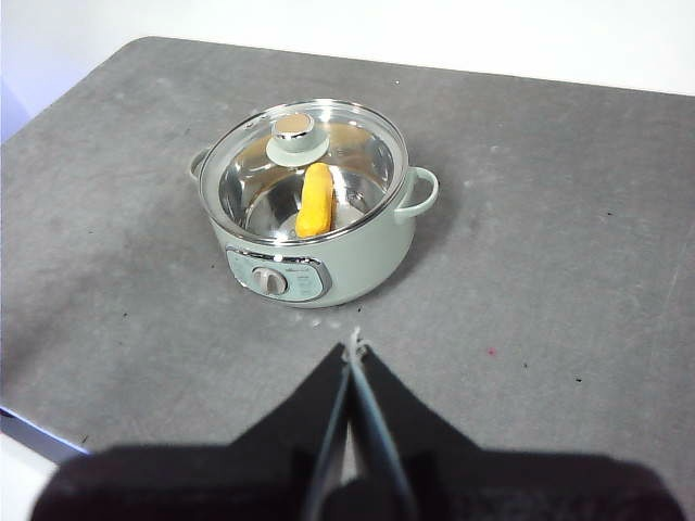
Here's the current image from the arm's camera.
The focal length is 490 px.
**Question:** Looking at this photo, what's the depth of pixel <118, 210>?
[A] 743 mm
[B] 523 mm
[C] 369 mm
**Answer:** A

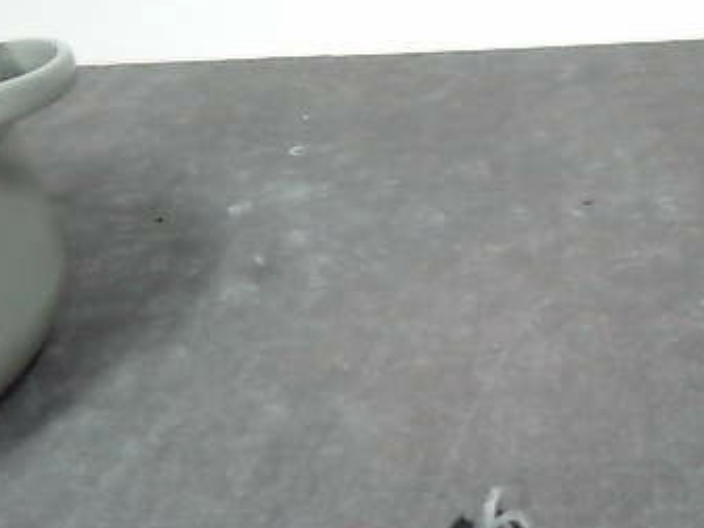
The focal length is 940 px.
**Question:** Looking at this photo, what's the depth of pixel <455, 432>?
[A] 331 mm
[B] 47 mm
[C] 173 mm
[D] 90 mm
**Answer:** A

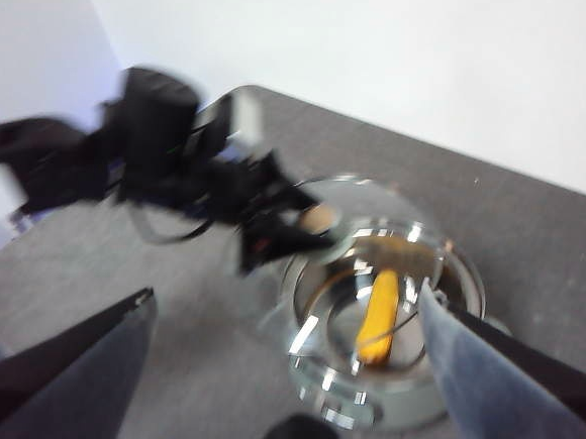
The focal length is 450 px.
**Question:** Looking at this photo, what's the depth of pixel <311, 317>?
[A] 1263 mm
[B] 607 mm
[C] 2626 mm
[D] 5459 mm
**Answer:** B

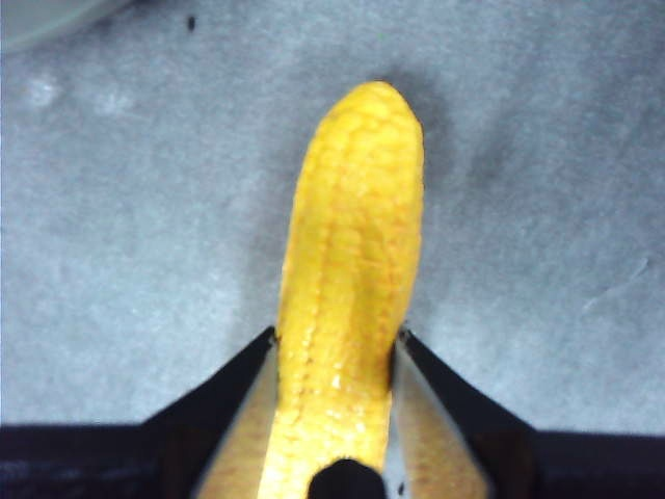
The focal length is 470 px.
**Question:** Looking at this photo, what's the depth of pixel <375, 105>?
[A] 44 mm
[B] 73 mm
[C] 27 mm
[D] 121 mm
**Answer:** D

